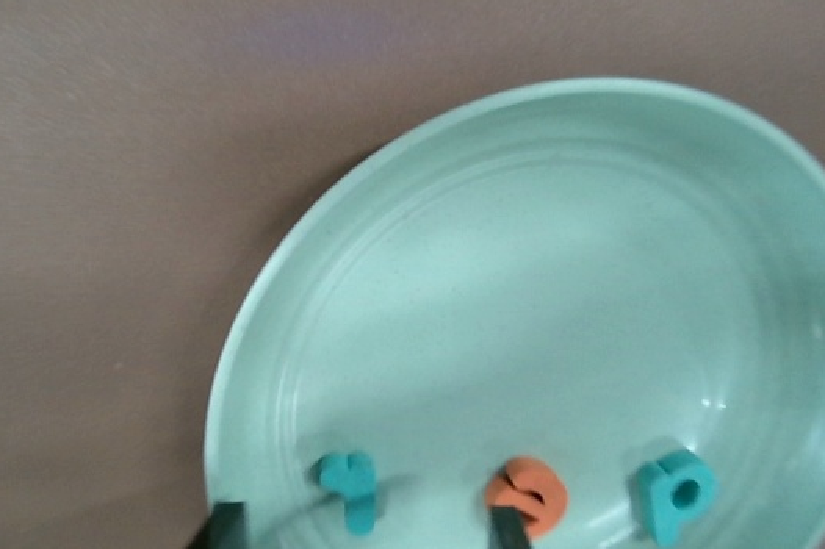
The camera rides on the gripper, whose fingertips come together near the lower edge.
Q1. State the lateral offset of the green plate at pixel (564,249) with respect to the gripper tips.
1) right: 55 millimetres
2) left: 55 millimetres
A1. 1

Q2. How far above or below the gripper's pointing line is the green plate at pixel (564,249) in the wrist camera image?
1) up: 77 millimetres
2) down: 77 millimetres
A2. 1

Q3. Can you tell how far the green plate at pixel (564,249) is from the camera?
1) 105 millimetres
2) 174 millimetres
3) 64 millimetres
A3. 2

